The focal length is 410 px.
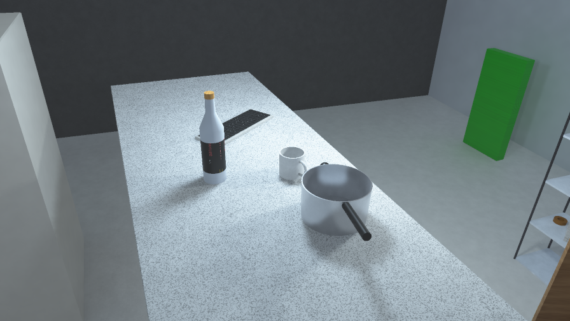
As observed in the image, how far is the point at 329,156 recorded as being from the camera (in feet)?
5.017

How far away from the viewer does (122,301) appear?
206.1 cm

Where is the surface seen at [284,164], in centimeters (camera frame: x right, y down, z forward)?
(-0.3, 1.2, 135.9)

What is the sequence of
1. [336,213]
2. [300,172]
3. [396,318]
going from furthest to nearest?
[300,172]
[336,213]
[396,318]

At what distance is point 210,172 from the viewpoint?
4.346 ft

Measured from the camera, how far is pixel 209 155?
4.244 ft

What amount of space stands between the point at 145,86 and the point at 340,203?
1.484 m

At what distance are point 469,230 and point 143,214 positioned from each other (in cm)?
214.7

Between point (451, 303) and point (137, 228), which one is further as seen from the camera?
point (137, 228)

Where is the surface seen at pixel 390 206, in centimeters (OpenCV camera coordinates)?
(32.4, 14.1, 125.6)

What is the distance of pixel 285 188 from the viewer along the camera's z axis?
1334 mm

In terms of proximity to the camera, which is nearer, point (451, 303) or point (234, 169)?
point (451, 303)

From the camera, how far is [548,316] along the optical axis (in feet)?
4.473

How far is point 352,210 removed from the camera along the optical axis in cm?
102.4

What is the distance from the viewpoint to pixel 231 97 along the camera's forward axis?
2.039m

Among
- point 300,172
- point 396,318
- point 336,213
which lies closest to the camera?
point 396,318

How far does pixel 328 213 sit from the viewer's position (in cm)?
109.6

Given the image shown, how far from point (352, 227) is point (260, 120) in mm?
788

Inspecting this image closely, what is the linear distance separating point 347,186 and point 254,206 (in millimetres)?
289

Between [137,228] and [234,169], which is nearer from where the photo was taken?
[137,228]

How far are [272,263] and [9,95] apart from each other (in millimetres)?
1072

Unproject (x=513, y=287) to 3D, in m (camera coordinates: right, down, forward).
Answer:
(1.224, 0.679, 2.198)

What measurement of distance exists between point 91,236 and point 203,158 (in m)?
1.557
